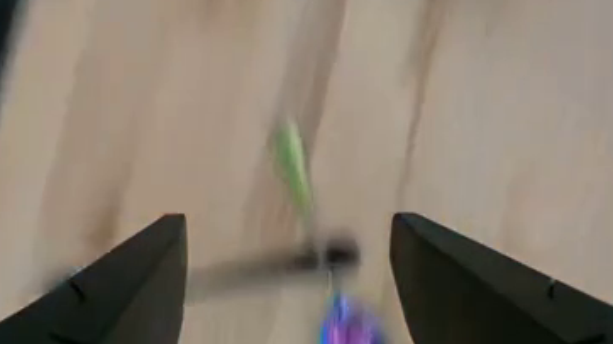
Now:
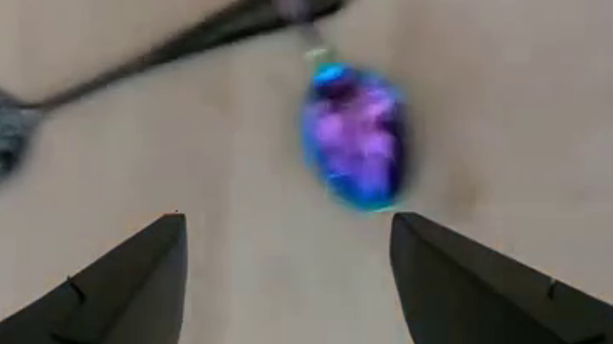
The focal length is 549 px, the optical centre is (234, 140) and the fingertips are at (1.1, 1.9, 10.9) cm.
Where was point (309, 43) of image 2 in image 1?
[329, 282]
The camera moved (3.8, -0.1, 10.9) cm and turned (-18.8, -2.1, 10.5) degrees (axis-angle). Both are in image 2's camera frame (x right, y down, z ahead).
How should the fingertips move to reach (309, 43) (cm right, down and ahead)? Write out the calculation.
Same point in image 1: (329, 282)
Lens distortion: small
Without the rotation = (329, 282) rotated by (18.8, 2.1, -10.5) degrees = (355, 79)
Parallax in x = 355 - 309 = 46 px
Pixels from centre = 355 - 234 = 121 px
Depth = (focal length × move right - pixels from centre × move ahead) / parallax = (549 × 3.8 - 121 × 10.9) / 46 = (2086.2 - 1318.9) / 46 = 767.3 / 46 = 16.7 cm
Right of the camera = (x - centre x) × depth / focal length = (309 - 234) × 16.7 / 549 = 2.3 cm
Down from the camera = (y - centre y) × depth / focal length = (43 - 140) × 16.7 / 549 = -3.0 cm
From the fingertips = (right, down, depth) - fingertips = (2.3, -3.0, 16.7) - (1.1, 1.9, 10.9) = (1.2, -4.9, 5.8) cm
Would closing now pinch that exact spot? no
